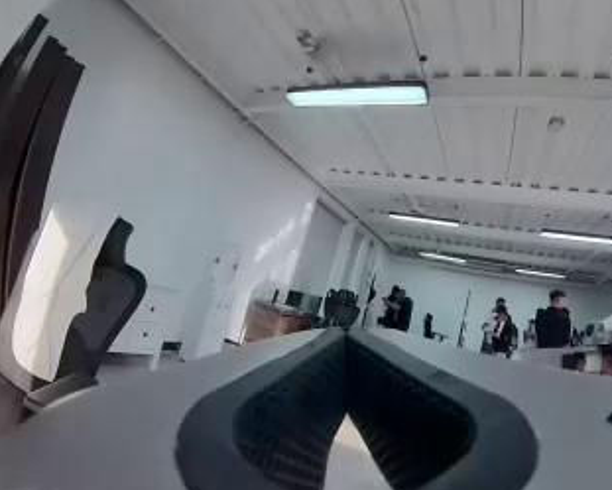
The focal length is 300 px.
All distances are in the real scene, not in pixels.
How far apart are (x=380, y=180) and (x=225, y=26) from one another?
2.906m

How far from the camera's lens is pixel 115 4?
72.19 inches

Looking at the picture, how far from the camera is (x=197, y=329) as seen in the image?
9.884 feet

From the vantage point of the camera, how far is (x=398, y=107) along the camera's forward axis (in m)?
2.511

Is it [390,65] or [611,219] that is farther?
[611,219]

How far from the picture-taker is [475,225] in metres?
4.630

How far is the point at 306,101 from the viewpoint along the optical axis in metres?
2.281

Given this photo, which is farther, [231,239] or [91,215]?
[231,239]

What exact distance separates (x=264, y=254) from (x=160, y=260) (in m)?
1.557

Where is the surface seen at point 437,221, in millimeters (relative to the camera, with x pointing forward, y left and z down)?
(4443, -2088, -332)

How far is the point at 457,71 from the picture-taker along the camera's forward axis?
71.40 inches

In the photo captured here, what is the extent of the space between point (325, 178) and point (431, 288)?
2909mm

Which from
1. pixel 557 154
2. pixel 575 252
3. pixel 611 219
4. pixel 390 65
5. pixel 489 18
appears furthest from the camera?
pixel 575 252

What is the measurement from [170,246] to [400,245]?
402.1cm

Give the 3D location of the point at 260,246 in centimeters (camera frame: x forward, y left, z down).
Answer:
(409.1, 61.5, 3.3)

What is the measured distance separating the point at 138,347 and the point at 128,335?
15.4cm

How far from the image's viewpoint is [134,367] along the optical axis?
8.002ft

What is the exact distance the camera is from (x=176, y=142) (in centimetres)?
275.3

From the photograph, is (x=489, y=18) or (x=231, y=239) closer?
(x=489, y=18)

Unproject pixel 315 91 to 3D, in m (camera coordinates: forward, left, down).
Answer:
(2.102, -0.057, -1.184)

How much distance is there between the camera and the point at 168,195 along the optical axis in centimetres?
283.8

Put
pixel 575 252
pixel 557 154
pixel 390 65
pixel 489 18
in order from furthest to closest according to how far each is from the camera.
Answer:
pixel 575 252, pixel 557 154, pixel 390 65, pixel 489 18

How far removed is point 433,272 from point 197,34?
5.277 metres
